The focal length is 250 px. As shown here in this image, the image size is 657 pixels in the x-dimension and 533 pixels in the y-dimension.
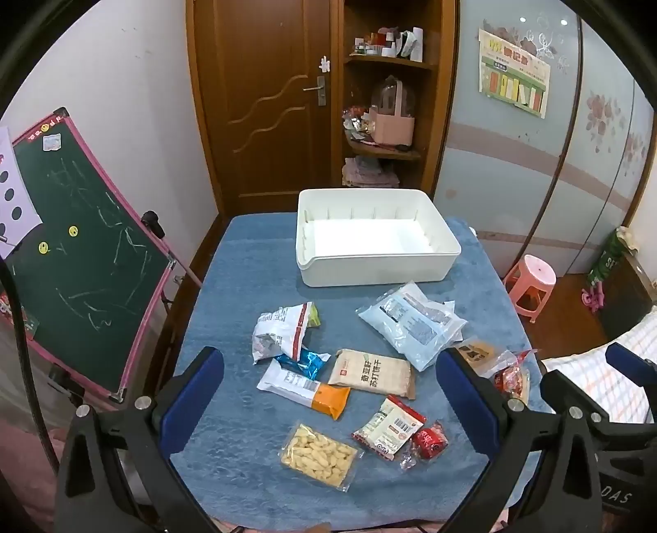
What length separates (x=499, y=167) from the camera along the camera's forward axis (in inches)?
33.97

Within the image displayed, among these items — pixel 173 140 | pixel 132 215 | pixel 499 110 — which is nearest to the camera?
pixel 132 215

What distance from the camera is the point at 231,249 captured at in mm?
559

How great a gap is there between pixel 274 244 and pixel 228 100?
1261 millimetres

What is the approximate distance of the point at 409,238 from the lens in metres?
0.582

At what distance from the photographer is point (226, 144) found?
138.5 centimetres

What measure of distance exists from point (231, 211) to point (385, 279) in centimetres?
161.2

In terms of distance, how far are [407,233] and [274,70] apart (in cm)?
126.8

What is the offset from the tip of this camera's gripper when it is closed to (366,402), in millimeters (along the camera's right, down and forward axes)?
(57, 144, 196)

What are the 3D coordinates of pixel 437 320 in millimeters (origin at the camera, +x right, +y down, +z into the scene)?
(176, 68, 371)

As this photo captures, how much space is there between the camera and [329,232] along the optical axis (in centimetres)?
59.5

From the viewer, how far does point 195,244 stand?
56.31 inches

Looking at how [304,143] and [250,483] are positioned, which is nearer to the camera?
[250,483]

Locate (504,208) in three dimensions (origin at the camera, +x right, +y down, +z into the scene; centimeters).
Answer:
(89.7, -35.4, 101.6)

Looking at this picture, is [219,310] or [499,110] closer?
[219,310]

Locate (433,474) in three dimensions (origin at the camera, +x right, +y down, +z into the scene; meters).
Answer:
(0.145, 0.268, 0.242)

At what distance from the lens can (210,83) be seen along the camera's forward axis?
106.1 cm

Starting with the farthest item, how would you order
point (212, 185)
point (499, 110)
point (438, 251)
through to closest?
point (212, 185), point (499, 110), point (438, 251)

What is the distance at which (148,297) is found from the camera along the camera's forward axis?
60.6 cm

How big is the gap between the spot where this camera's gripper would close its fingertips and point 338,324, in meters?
0.295

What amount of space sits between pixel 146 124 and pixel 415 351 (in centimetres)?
131.6

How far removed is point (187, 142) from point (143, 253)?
3.139 ft

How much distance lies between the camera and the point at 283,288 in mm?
477

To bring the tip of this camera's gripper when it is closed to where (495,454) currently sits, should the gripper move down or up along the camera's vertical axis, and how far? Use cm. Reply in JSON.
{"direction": "down", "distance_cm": 1.7}

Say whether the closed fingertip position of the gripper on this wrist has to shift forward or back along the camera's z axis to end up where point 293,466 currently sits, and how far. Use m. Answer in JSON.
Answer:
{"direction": "forward", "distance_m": 0.115}

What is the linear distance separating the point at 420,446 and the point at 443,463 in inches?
2.21

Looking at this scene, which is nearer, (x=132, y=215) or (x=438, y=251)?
(x=438, y=251)
